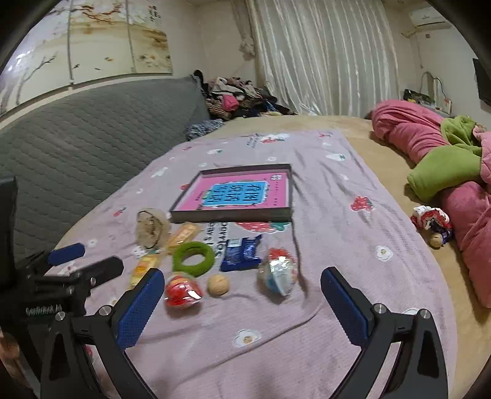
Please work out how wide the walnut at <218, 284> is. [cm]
I'd put it at 3.5 centimetres.
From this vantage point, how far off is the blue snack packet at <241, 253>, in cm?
Its depth is about 30.3 centimetres.
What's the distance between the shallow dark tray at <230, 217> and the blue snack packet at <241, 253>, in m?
Somewhere around 0.138 metres.
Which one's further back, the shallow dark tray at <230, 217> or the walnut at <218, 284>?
The shallow dark tray is further away.
